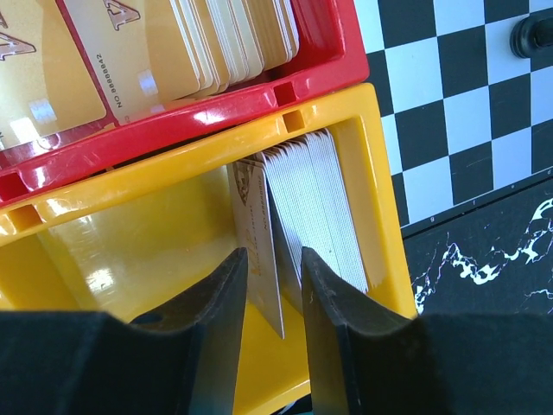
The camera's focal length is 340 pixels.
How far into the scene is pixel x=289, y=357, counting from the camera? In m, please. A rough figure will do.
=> Roughly 0.16 m.
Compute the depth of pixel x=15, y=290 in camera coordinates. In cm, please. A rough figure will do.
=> The camera is 14 cm from pixel x=15, y=290.
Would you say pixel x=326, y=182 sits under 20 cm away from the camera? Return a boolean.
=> true
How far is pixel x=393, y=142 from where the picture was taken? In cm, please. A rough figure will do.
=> Close to 20 cm.
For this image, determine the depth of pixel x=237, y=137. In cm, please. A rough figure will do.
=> Approximately 11 cm.
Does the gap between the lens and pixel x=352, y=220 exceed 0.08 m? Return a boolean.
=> true
